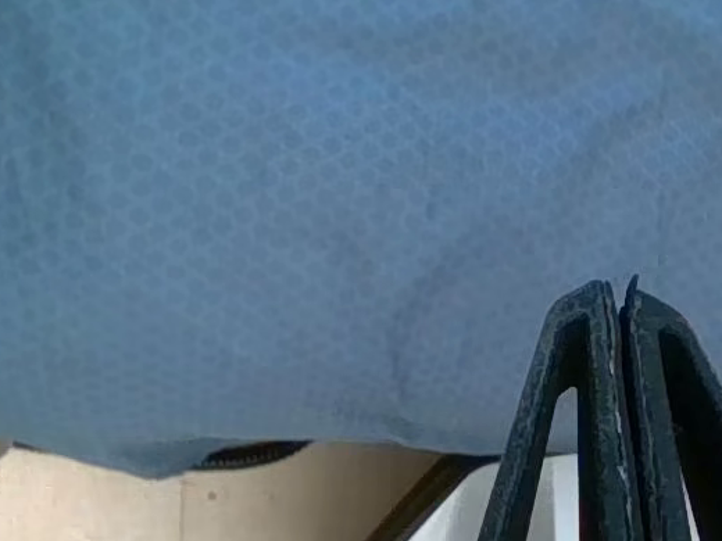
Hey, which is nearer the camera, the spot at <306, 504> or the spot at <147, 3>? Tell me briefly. I'd say the spot at <147, 3>.
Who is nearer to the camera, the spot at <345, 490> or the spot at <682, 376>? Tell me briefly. The spot at <682, 376> is the nearer one.
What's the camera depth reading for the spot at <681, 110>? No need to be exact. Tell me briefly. 336 millimeters.
